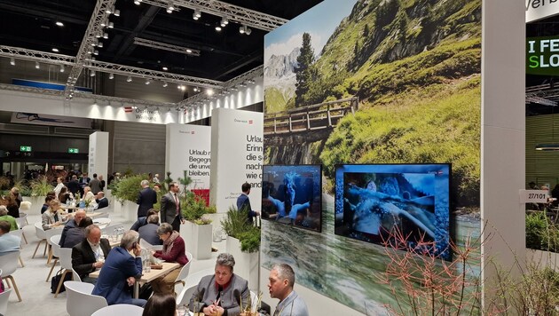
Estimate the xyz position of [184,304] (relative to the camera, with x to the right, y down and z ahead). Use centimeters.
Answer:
(-94, 145, 373)

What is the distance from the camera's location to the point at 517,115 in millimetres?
2885

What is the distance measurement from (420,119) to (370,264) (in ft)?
4.52

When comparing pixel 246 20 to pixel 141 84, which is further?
pixel 141 84

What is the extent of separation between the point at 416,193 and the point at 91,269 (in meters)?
3.77

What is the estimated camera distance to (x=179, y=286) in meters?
5.59

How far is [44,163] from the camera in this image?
68.9 ft

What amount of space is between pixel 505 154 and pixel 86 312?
3.75 meters

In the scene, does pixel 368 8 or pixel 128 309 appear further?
pixel 368 8

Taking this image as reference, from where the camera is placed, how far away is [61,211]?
800 cm

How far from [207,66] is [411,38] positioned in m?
12.5

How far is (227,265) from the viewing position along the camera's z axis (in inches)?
128

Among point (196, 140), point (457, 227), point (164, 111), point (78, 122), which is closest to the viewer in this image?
point (457, 227)

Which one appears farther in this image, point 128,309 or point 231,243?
point 231,243

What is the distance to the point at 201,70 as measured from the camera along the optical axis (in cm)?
1505

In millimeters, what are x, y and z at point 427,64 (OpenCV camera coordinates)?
(1186, -751, 3025)

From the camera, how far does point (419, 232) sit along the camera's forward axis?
9.59 feet

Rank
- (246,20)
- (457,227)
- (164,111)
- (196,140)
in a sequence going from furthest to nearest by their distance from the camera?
(164,111) > (196,140) > (246,20) > (457,227)

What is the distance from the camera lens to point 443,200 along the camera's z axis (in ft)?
9.12

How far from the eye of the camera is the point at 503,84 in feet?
9.10

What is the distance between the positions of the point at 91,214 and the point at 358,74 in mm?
7196

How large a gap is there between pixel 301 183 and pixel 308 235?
23.4 inches

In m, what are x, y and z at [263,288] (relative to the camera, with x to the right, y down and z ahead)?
(-0.22, 1.76, 5.06)
